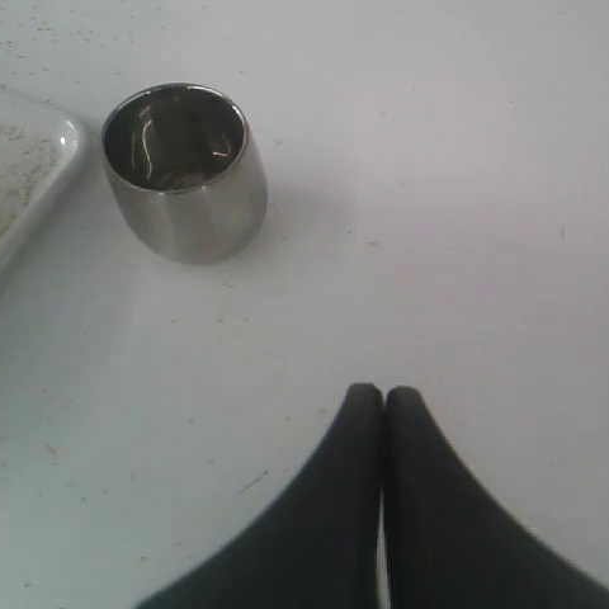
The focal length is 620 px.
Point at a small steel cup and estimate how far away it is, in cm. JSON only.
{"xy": [182, 157], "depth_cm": 38.6}
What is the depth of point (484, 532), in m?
0.074
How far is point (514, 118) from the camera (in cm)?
46.2
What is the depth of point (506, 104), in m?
0.469
